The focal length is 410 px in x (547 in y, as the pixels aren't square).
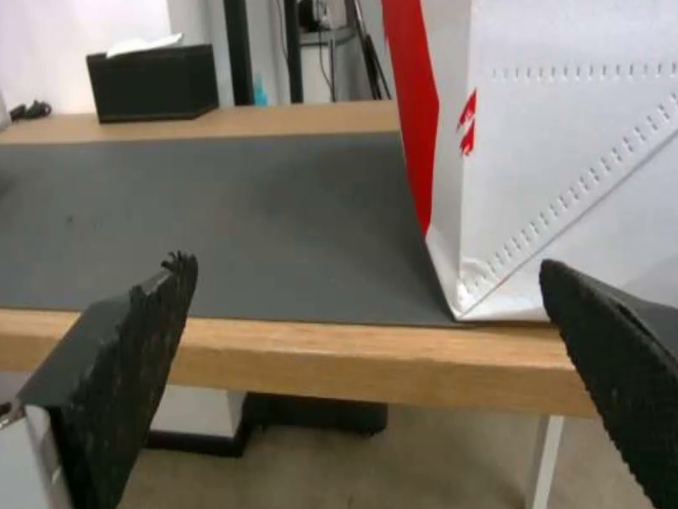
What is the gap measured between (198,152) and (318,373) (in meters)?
0.402

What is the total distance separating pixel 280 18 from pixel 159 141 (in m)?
0.983

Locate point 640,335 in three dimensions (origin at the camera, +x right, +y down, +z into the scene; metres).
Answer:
(0.065, 0.013, 0.087)

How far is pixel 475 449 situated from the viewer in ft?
3.799

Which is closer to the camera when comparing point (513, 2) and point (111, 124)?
point (513, 2)

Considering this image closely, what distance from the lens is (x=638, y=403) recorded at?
87 millimetres

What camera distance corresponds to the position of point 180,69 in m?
0.749

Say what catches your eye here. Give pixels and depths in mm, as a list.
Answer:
- mat (224, 218): 388 mm
- bag (588, 134): 205 mm

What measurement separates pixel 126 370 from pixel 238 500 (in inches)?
44.13

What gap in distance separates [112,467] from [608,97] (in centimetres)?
22.9

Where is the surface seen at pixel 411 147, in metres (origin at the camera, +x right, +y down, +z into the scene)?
(0.048, -0.052, 0.271)

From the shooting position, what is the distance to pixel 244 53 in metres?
0.981

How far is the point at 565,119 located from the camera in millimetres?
206

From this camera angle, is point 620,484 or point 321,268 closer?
point 321,268

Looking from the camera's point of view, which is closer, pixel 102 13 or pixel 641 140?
pixel 641 140

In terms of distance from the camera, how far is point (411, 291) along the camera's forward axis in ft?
0.924

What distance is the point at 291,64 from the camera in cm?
149.6

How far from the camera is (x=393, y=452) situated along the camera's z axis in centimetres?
116.3
